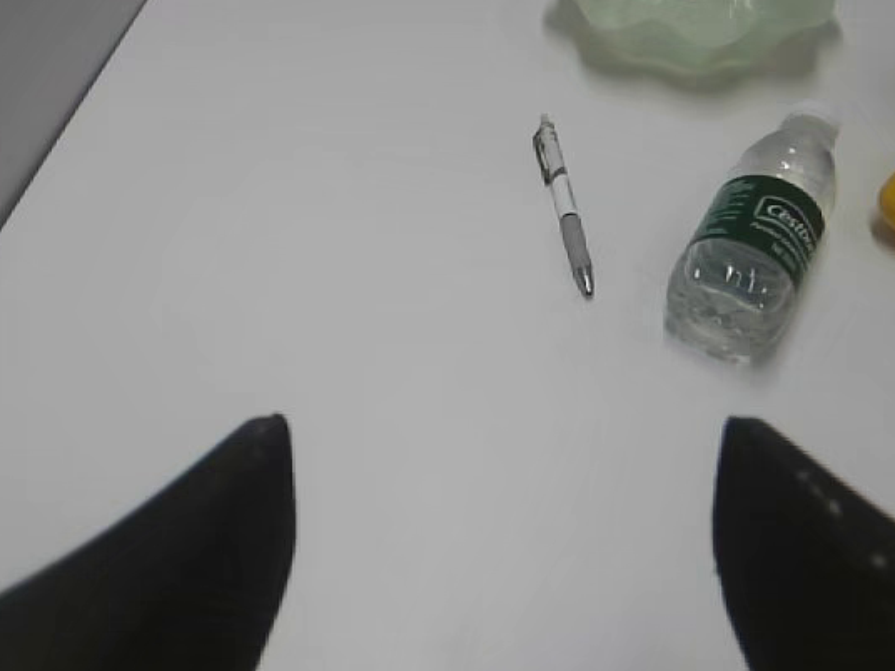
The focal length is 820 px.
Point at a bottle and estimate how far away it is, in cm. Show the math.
Position in the image: (740, 269)
Opposite edges: (714, 203), (814, 253)
Size in pixels = √((814 − 714)² + (253 − 203)²) = 112 px
Real size ≈ 5.4 cm
Depth = focal length × real size ÷ size in pixels = 820 × 5.4 ÷ 112 = 39.5 cm
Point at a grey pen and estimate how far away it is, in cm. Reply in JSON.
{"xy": [546, 147], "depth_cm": 51.2}
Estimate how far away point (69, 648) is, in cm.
6.5
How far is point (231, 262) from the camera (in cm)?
45.3
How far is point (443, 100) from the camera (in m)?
0.549
